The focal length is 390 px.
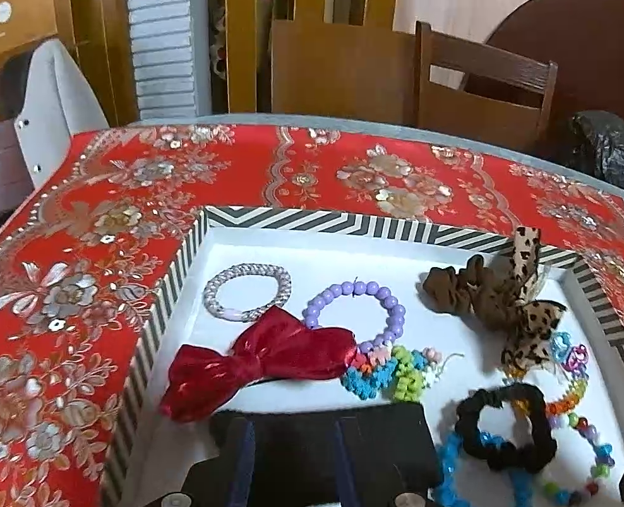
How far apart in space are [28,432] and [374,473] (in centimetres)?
21.3

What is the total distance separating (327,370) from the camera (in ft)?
0.624

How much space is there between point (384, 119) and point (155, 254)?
800 mm

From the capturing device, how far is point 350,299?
27.1 cm

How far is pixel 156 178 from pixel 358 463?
1.303 ft

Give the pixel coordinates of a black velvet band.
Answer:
(326, 442)

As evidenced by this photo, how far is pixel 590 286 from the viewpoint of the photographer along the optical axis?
273mm

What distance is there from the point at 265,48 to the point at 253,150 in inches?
26.20

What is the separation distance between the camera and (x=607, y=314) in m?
0.246

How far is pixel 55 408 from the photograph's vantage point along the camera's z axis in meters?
0.186

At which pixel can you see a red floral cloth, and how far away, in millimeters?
(11, 348), 217 millimeters

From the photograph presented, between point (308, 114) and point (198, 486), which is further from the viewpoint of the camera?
point (308, 114)

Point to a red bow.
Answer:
(257, 360)

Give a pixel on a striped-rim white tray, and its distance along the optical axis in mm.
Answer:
(168, 285), 228 mm

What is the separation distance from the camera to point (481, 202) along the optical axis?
417 millimetres

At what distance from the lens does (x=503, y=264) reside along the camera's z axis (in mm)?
307

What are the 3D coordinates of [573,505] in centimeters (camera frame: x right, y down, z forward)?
(15.6, 13.4, 15.0)

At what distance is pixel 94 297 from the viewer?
0.863 ft

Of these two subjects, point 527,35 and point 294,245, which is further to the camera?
point 527,35

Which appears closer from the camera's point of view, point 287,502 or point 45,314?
point 287,502

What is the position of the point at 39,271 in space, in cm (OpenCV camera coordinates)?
(-24.0, 0.4, 28.3)
